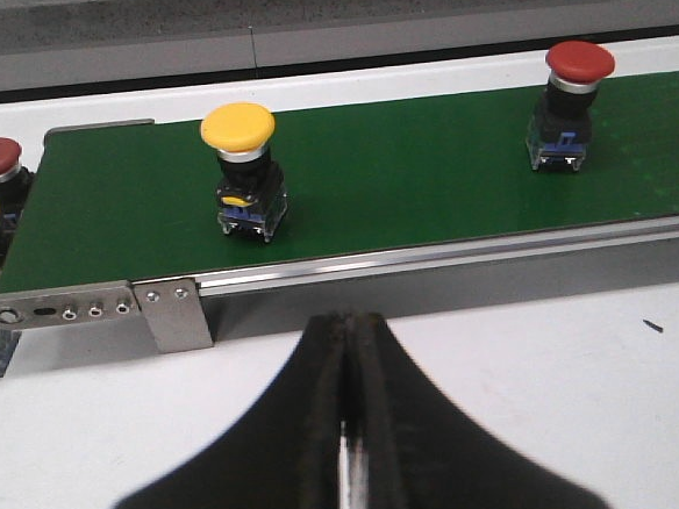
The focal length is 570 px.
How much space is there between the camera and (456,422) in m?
0.077

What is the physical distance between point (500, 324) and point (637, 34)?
0.426 m

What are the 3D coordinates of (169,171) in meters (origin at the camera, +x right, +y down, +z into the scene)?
(-0.115, -0.056, 0.383)

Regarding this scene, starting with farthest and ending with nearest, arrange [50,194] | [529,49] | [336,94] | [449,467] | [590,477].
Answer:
[529,49] > [336,94] > [50,194] > [590,477] > [449,467]

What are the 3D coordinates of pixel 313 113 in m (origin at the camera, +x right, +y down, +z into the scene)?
(-0.020, -0.106, 0.421)

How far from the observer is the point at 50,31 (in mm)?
510

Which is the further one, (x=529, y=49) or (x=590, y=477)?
(x=529, y=49)

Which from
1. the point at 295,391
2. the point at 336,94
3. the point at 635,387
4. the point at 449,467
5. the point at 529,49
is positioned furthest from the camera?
the point at 529,49

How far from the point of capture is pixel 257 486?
6.2 cm

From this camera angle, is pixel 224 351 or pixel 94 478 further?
pixel 224 351

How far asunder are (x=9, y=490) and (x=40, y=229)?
14.6cm

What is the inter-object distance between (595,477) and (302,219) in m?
0.216

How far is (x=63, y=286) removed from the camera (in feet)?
1.047

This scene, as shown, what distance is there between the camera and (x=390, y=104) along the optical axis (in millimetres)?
426

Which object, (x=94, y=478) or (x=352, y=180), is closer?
(x=94, y=478)

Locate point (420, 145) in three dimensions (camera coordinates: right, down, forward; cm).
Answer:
(5.6, -7.6, 39.2)

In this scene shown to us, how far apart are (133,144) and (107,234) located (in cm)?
8.7

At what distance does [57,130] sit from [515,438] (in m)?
0.369

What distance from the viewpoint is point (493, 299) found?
39.3cm

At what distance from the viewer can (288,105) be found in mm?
545

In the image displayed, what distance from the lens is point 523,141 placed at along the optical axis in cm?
39.1

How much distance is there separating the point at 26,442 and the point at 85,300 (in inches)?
3.58

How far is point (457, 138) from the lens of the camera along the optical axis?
1.298 ft
